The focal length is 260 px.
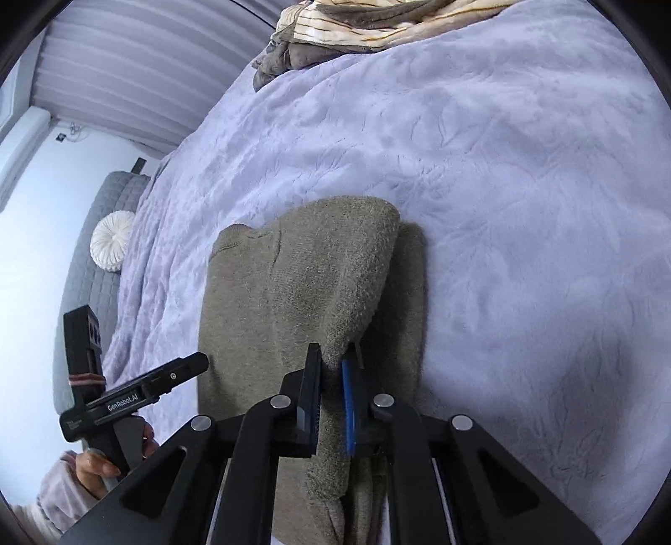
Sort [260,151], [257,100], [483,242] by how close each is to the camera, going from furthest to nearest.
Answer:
[257,100] > [260,151] > [483,242]

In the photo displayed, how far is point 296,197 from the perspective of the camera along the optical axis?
0.754ft

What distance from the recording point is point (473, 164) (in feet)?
0.409

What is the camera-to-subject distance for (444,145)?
0.139 meters

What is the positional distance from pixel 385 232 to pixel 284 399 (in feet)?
0.332

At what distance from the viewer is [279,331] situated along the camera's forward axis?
0.181m

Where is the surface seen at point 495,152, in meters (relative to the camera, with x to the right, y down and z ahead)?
(0.097, -0.079, 0.113)

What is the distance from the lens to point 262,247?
0.758 ft

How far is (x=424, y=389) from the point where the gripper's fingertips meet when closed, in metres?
0.056

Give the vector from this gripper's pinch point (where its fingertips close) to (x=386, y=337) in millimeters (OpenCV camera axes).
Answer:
(32, -8, 15)

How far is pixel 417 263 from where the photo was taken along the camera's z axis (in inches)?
5.63

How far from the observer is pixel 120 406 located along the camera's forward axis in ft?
0.472

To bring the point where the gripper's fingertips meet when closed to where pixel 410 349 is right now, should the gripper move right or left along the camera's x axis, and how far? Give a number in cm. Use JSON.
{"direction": "right", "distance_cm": 4.4}

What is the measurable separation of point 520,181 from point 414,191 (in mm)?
69

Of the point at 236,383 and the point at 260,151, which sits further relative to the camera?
the point at 260,151

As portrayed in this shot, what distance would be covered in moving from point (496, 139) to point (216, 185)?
462mm

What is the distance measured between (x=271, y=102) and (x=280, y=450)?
0.470 metres

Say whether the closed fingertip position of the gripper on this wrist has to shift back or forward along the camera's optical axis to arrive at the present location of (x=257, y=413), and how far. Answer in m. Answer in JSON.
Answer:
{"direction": "back", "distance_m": 0.056}

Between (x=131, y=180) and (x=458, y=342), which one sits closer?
(x=458, y=342)

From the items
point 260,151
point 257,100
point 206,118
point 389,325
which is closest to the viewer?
point 389,325

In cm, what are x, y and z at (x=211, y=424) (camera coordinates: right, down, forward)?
(-3.6, 4.2, 6.6)

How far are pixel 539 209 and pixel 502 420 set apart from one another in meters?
0.107

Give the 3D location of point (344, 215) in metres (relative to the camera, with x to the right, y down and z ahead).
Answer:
(0.010, -0.047, 0.166)

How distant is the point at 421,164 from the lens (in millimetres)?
150

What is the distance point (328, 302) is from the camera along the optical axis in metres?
0.147

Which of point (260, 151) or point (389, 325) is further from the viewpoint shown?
point (260, 151)

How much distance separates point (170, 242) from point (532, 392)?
0.864 meters
